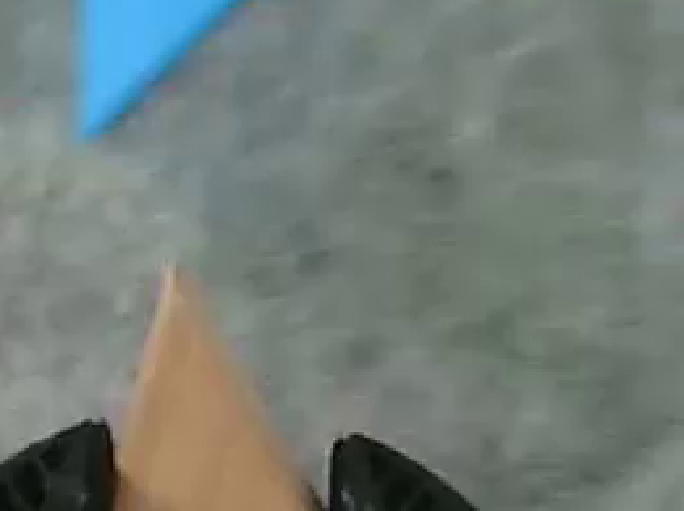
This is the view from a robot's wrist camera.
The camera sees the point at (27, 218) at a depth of 143 mm.
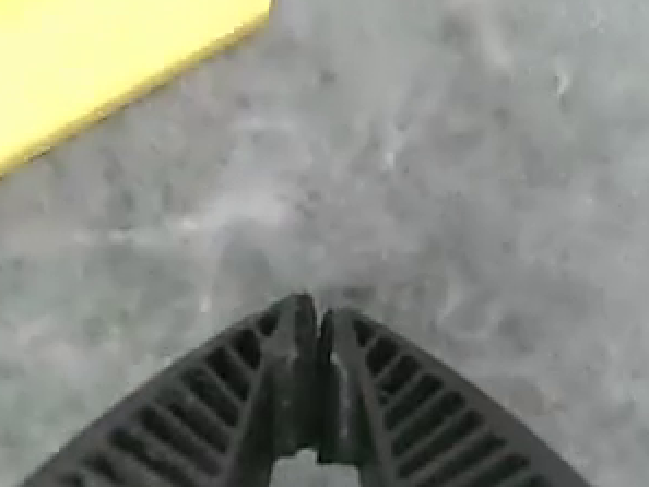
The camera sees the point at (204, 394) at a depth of 116 mm.
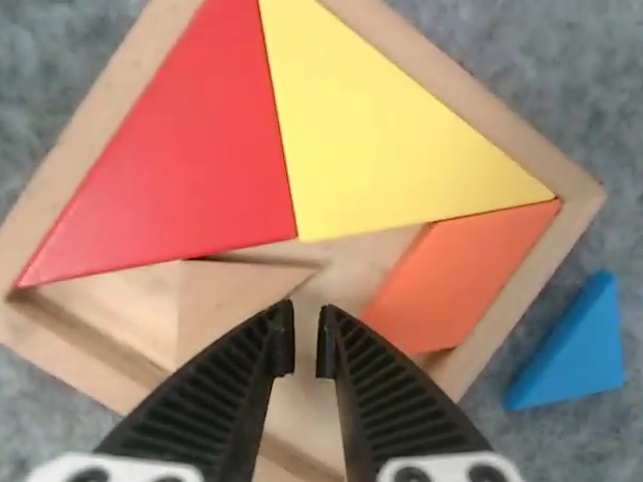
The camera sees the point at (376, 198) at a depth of 119 mm.
